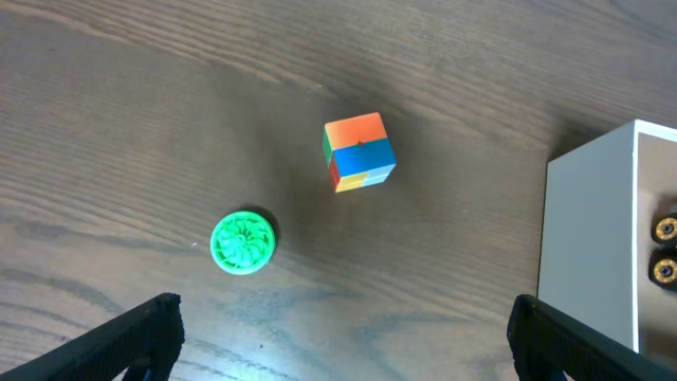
Turn this photo 90° to the right: does the green round toy end up above or below the multicoloured cube located at column 358, row 149?
(A) below (B) above
Answer: B
If a loop walks image rows from top to bottom, which of the multicoloured cube located at column 358, row 149 or the green round toy does it hit last?
(A) the green round toy (B) the multicoloured cube
Answer: A
In a left-right mirrored copy of the photo, which side of the green round toy is the multicoloured cube located at column 358, row 149 on, left or right?
(A) left (B) right
Answer: A
If you crop this photo a little at a time from the bottom edge, which of the green round toy or the multicoloured cube located at column 358, row 149 gets cut off first?
(A) the green round toy (B) the multicoloured cube
Answer: A
